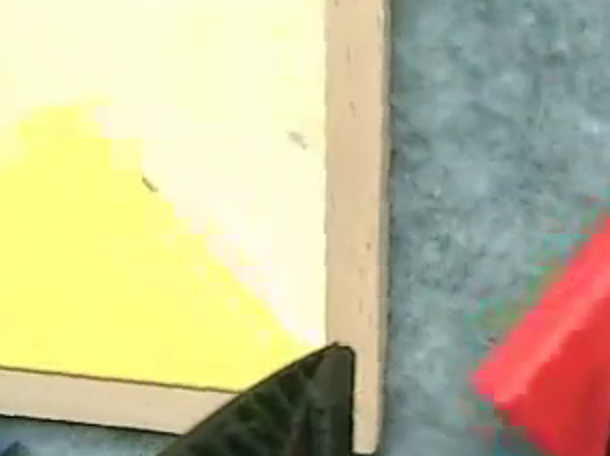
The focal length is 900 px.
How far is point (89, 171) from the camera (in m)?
0.153
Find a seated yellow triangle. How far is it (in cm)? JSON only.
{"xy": [53, 263], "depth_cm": 15.7}
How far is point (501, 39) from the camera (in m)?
0.148
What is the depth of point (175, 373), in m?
0.159
